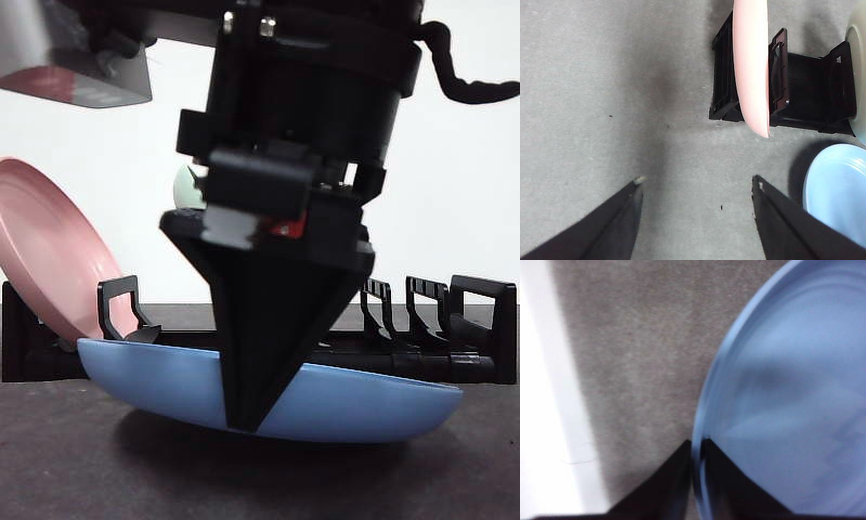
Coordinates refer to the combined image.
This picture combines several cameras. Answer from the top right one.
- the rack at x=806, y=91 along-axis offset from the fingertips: 31.5 cm
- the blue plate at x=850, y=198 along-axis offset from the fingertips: 23.7 cm
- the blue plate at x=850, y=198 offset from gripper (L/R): 21.6 cm to the right
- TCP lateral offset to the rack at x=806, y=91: 16.4 cm to the right
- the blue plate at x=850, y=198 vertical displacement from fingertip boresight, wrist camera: 18.1 cm down
